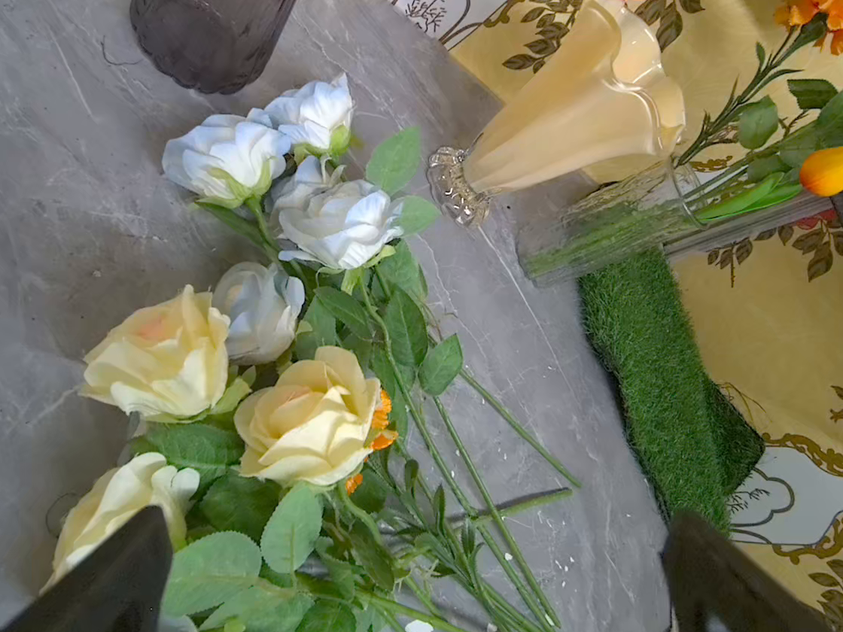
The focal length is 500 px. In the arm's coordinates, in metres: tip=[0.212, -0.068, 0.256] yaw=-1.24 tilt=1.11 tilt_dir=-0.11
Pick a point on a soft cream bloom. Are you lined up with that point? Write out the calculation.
Soft cream bloom: pixel (156, 369)
Where the gripper would land, going straight down: (97, 530)
Error right in the image ≈ -0.010 m (measured parallel to the ground, though from here the point appears right of the landing spot)
Error up in the image ≈ 0.061 m
Image right, in the arm's axes = (cos(yaw), sin(yaw)) = (cos(-1.24), sin(-1.24)) = (0.325, -0.946)
Image up, in the arm's axes = (-sin(yaw), cos(yaw)) = (0.946, 0.325)
Move = error right × image right + error up × image up = -0.010 × (0.325, -0.946) + 0.061 × (0.946, 0.325) = (0.054, 0.029) m
Target = tip + move = (0.212, -0.068) + (0.054, 0.029) = (0.266, -0.039) m
Distance to move = √(0.054² + 0.029²) = 0.061 m
Lined up (within 0.02 m)? 0.061 ≥ 0.02, so no
